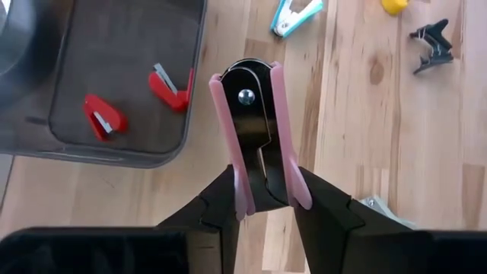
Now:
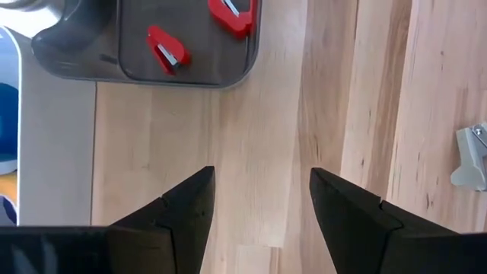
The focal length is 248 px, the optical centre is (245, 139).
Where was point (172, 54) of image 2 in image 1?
[108, 122]
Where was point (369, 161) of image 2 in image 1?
[290, 228]
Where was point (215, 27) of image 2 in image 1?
[155, 100]
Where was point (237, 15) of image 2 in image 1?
[175, 93]
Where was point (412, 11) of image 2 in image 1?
[321, 103]
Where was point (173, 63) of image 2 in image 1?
[108, 131]
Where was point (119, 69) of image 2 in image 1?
[47, 131]
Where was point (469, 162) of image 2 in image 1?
hidden
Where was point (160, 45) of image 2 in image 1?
[96, 112]
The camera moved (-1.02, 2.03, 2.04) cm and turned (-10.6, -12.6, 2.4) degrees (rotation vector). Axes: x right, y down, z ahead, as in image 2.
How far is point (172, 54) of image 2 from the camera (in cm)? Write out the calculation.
Match in image 1: (108, 122)
Lens distortion: small
Corrected for the turn = (108, 122) rotated by (10.6, 12.6, -2.4) degrees = (168, 83)
Shift in y = 83 - 54 = 29 px
Pixels from centre = 83 - 139 = -56 px
Depth = (focal length × move down - pixels from centre × move ahead) / shift = (248 × 2.03 - (-56) × 2.04) / 29 = (503.44 - (-114.24)) / 29 = 617.68 / 29 = 21.3 cm
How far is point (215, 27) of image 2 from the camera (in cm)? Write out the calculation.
Match in image 1: (155, 100)
Lens distortion: small
Corrected for the turn = (155, 100) rotated by (10.6, 12.6, -2.4) degrees = (208, 57)
Shift in y = 57 - 27 = 30 px
Pixels from centre = 57 - 139 = -82 px
Depth = (focal length × move down - pixels from centre × move ahead) / shift = (248 × 2.03 - (-82) × 2.04) / 30 = (503.44 - (-167.28)) / 30 = 670.72 / 30 = 22.4 cm
